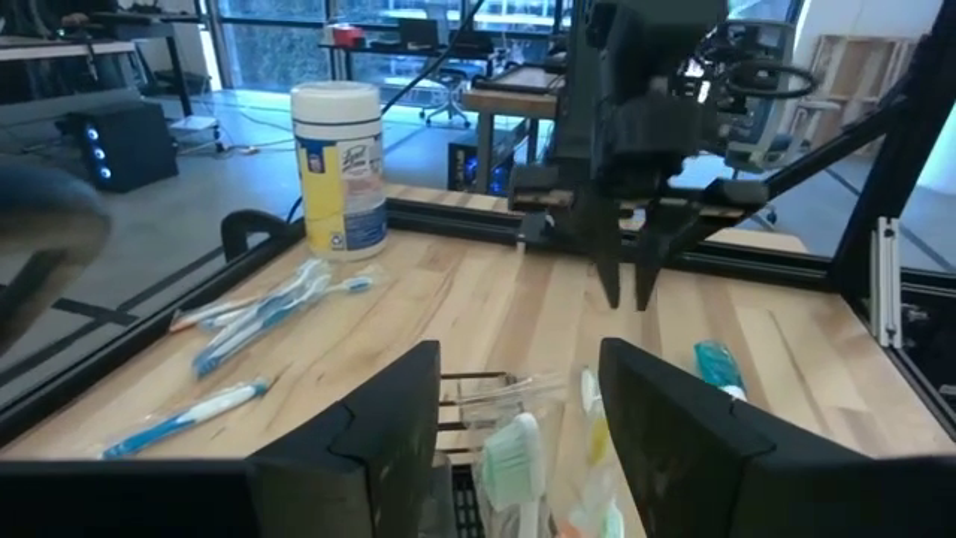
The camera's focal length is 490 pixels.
Input: How far am I from the toothbrush at (206, 410), measured at the fingertips in centimeters? Use a full sentence.
Output: The gap from the gripper tips to the toothbrush at (206, 410) is around 37.5cm.
Input: My fingers vs the small blue bottle: how far apart, left to right in centimeters? Use a full sentence.
Output: The lateral offset of the small blue bottle from the gripper fingertips is 20.8cm right.
Input: Find the distance between the small blue bottle and the camera. Use centimeters. Use a full sentence.
Output: The small blue bottle sits 44.3cm from the camera.
Input: Where does the small blue bottle lie vertically with respect to the gripper's line of approach, according to the wrist camera in centimeters? Use a full sentence.
Output: The up/down offset of the small blue bottle from the tool axis, in the end effector's frame, is 17.8cm down.
